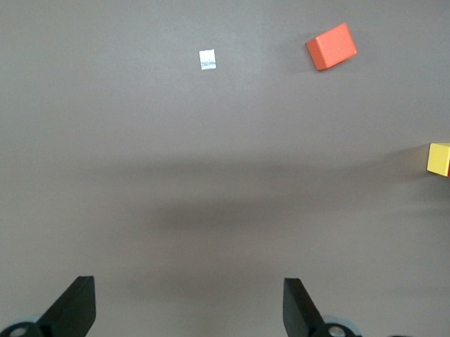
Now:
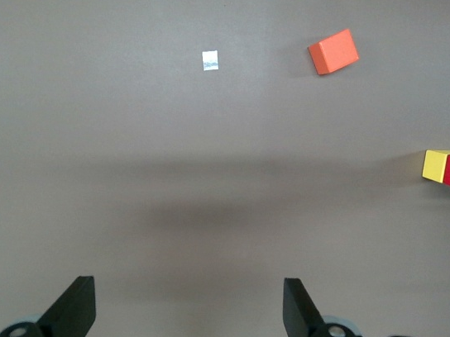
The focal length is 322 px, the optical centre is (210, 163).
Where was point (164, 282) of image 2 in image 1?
[168, 281]
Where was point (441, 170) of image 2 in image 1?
[446, 163]
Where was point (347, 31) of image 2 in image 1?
[343, 25]
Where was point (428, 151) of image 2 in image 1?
[433, 144]
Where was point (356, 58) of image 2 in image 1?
[354, 52]
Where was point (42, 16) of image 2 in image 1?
[42, 22]
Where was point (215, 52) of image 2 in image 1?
[212, 51]
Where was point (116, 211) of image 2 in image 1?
[119, 211]
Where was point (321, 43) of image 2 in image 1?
[318, 38]
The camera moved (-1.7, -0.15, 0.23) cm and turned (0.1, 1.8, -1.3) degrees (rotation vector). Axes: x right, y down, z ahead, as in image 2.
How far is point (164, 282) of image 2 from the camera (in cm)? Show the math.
In image 1: (168, 281)
Lens distortion: small
With the camera's turn undone = (168, 281) rotated by (-0.1, -1.8, 1.3) degrees = (155, 281)
Shift in x = 155 - 164 = -9 px, too small to triangulate
Estimated depth ≈ 59.6 cm
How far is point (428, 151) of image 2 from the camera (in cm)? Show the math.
In image 1: (433, 144)
Lens distortion: small
With the camera's turn undone = (433, 144) rotated by (-0.1, -1.8, 1.3) degrees = (419, 150)
Shift in x = 419 - 428 = -9 px, too small to triangulate
Estimated depth ≈ 55.9 cm
